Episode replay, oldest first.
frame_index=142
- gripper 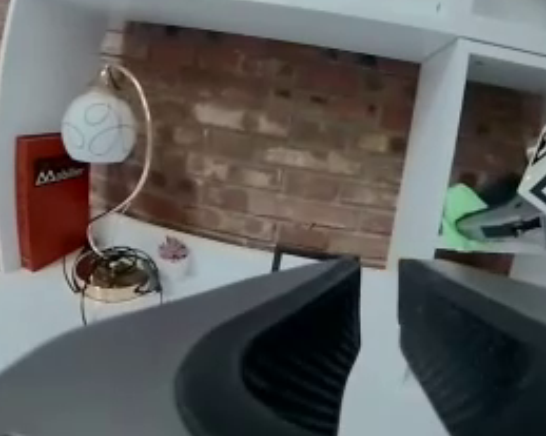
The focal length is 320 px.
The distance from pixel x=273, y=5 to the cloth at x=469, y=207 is 33.7 cm.
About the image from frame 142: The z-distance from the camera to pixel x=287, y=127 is 66.9 cm.
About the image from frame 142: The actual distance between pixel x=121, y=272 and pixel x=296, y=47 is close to 57.5 cm.
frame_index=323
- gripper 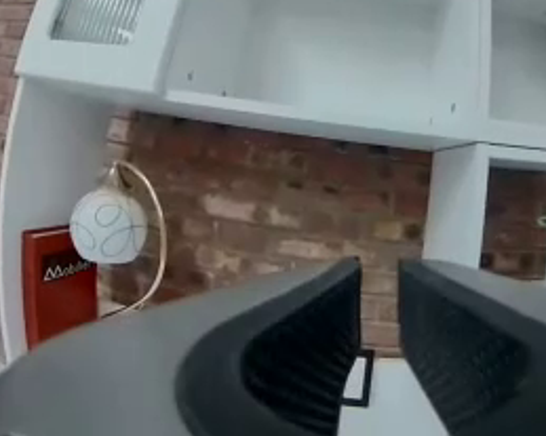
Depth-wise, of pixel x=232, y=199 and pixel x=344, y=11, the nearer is pixel x=344, y=11.
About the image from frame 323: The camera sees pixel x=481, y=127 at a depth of 31.1 cm.
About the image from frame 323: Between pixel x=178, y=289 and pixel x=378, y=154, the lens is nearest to pixel x=378, y=154.
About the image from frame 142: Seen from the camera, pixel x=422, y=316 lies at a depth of 10.0 cm.
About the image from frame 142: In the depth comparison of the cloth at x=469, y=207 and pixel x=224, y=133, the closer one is the cloth at x=469, y=207.
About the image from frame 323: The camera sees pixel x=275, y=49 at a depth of 59.3 cm.
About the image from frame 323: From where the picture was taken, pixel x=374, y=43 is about 53.7 cm away.
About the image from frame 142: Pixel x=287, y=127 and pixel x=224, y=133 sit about 14.5 cm from each other.
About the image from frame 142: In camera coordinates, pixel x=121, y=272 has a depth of 66.9 cm.
